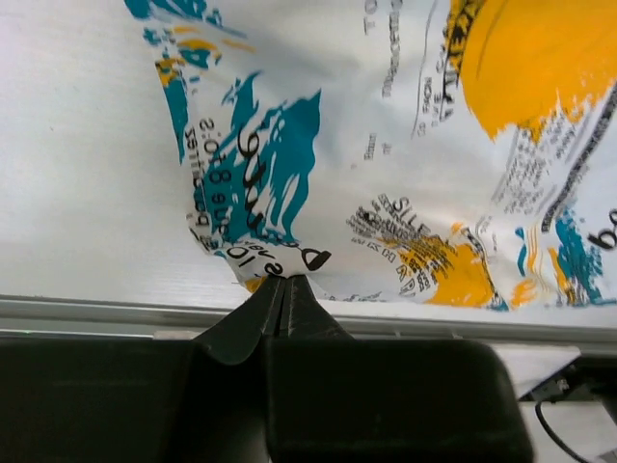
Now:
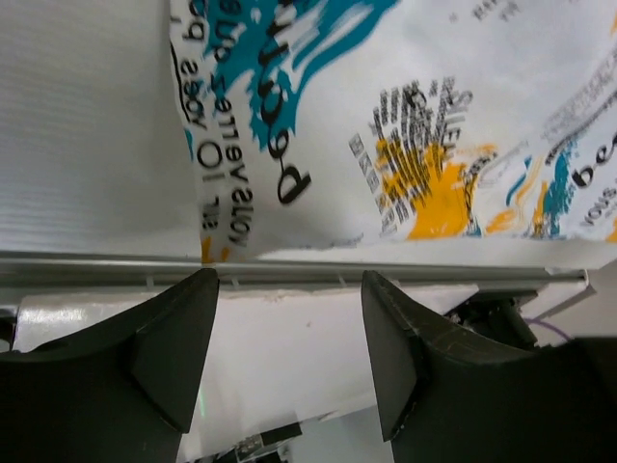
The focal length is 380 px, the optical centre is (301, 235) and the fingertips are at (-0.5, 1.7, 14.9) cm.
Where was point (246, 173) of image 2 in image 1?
[271, 254]
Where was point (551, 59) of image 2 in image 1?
[446, 163]
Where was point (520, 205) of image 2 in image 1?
[536, 274]
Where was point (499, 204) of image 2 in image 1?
[513, 274]
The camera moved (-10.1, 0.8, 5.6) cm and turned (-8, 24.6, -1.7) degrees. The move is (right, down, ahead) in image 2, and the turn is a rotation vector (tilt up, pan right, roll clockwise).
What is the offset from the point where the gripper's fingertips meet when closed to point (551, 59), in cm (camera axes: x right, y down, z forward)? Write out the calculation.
Same point in image 1: (446, 163)
Lens distortion: small
Corrected for the turn = (446, 163) rotated by (8, -24.6, 1.7) degrees = (281, 114)
Disparity in x = 281 − 551 = -270 px
Pixels from centre = 281 − 301 = -20 px
Depth = (focal length × move right − pixels from centre × move ahead) / disparity = (380 × (-10.1) − (-20) × 5.6) / (-270) = (-3838 − (-112)) / (-270) = -3726 / (-270) = 13.8 cm
Right of the camera ≈ 9.2 cm
Down from the camera ≈ -6.5 cm
From the fingertips = (right, down, depth) − fingertips = (9.2, -6.5, 13.8) − (-0.5, 1.7, 14.9) = (9.7, -8.2, -1.1) cm
Between the fingers? no
